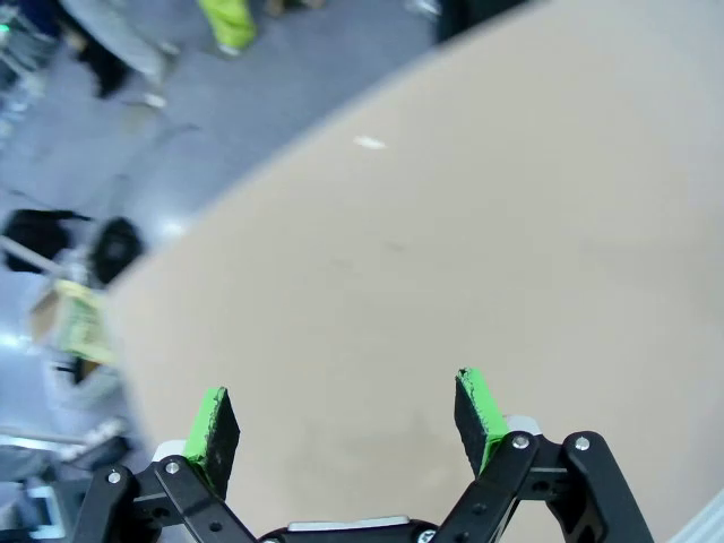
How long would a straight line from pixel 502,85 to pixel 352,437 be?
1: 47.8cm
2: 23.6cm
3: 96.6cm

1

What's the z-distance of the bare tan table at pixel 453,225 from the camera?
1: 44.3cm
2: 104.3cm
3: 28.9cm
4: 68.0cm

1

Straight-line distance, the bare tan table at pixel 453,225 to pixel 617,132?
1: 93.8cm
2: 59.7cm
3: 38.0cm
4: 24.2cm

4

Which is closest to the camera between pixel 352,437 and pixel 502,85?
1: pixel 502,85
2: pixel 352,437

2

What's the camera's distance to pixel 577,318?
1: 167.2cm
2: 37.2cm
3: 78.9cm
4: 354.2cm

2

